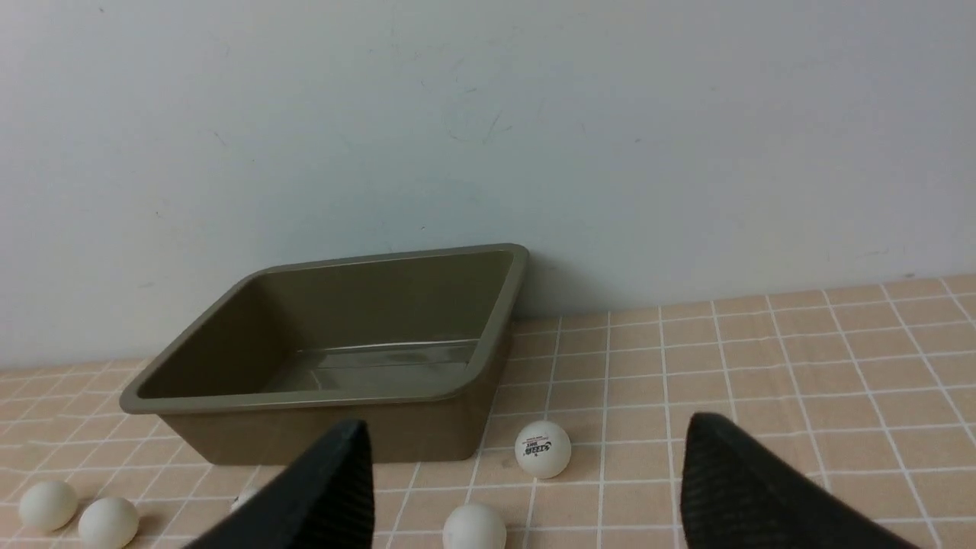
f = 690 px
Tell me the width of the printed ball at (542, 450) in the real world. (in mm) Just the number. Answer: 40
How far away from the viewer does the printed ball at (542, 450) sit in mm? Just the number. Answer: 481
